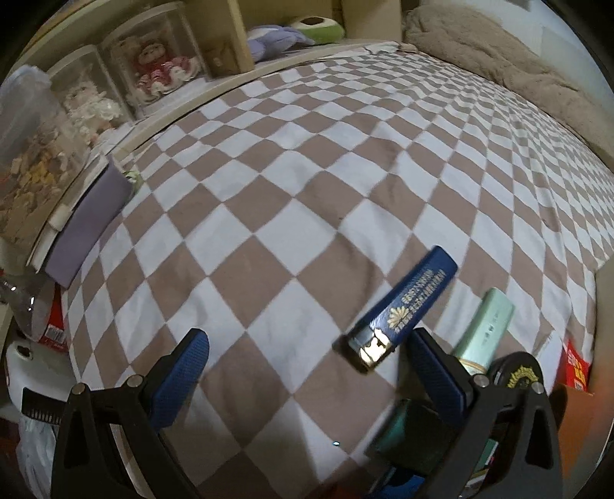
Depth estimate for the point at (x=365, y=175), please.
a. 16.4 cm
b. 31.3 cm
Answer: a
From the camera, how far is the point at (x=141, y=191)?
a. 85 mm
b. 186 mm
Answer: b
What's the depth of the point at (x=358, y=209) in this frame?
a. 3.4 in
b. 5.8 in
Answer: b
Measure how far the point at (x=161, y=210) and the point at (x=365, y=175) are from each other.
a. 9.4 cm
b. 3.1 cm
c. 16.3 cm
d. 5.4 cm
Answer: c
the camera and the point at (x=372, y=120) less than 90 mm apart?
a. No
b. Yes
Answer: a
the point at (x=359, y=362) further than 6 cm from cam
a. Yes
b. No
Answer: a
